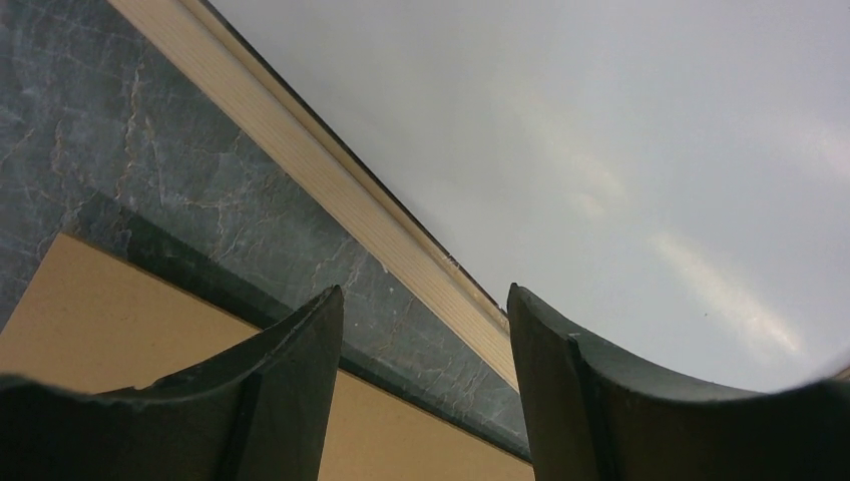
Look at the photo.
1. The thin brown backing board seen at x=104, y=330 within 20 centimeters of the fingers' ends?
yes
